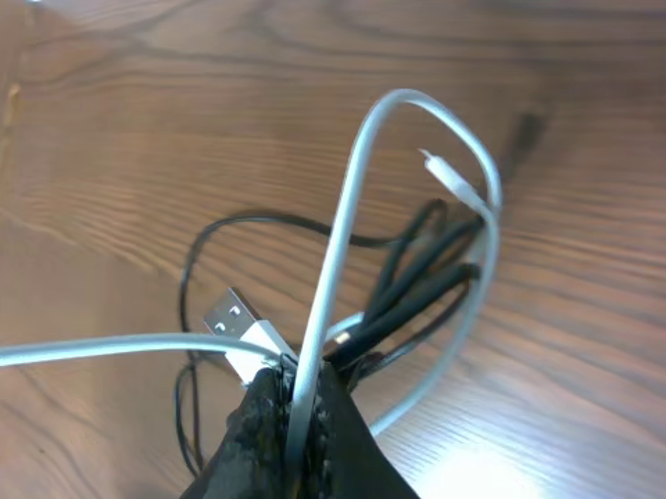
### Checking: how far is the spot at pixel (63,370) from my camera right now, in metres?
The depth is 0.510 m.

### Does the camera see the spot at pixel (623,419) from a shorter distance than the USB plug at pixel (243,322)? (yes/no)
yes

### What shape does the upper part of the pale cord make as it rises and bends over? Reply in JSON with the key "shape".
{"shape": "loop"}

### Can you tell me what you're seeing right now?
I see a pale cord looping up near my dark gripper, with a bundle of black cables and a USB plug on a brown wood-grain surface.

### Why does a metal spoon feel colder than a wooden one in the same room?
Metal conducts heat away from your hand faster than wood does.

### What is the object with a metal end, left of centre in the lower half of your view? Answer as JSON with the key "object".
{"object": "USB plug"}

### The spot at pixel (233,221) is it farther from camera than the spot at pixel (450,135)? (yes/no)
yes

